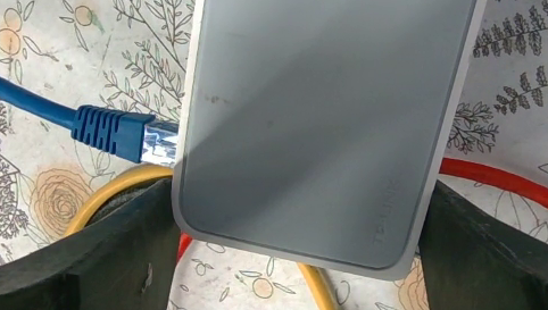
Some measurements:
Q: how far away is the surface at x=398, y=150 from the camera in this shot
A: ~12.4 cm
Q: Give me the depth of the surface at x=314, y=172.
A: ~13.0 cm
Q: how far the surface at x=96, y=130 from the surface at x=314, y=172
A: ~6.5 cm
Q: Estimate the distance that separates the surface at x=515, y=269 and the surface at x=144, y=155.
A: ~10.1 cm
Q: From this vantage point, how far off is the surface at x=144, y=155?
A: ~14.3 cm
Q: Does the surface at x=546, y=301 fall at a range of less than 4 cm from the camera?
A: no
